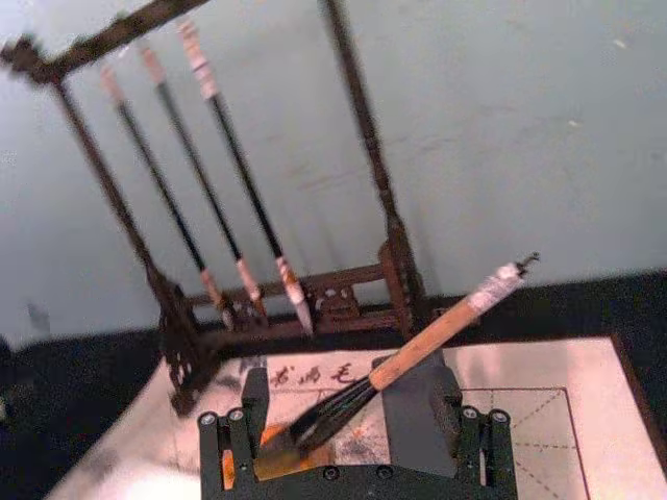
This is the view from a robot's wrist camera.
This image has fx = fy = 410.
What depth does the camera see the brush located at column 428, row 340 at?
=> 24.9 centimeters.
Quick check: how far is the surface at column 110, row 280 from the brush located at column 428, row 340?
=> 55.9 centimeters.
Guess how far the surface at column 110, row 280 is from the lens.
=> 63.7 centimeters.
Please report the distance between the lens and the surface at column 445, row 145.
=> 38.8 centimeters.
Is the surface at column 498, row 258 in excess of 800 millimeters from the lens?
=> No.
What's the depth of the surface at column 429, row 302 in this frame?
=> 46.1 centimeters.
